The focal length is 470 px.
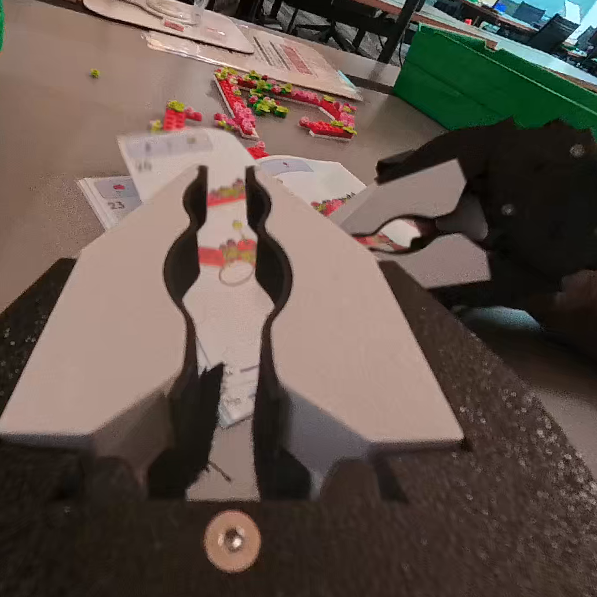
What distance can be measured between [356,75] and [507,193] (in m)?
0.556

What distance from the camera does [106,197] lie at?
258mm

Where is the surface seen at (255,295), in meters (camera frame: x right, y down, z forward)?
(-0.025, -0.004, 0.255)

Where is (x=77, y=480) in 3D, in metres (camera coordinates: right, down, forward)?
(-0.029, 0.023, 0.062)

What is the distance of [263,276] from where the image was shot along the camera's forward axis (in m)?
0.109

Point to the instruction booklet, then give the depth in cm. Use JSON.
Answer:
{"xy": [227, 268], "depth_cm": 25.9}

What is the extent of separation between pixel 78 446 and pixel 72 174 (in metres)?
0.244

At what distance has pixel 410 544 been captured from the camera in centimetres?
5.8

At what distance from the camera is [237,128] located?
1.279ft

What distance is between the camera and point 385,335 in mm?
84

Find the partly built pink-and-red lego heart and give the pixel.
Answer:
[278, 97]

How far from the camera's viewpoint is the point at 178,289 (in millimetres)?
98

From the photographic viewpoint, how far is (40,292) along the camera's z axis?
8.1cm

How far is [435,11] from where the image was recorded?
2278 millimetres
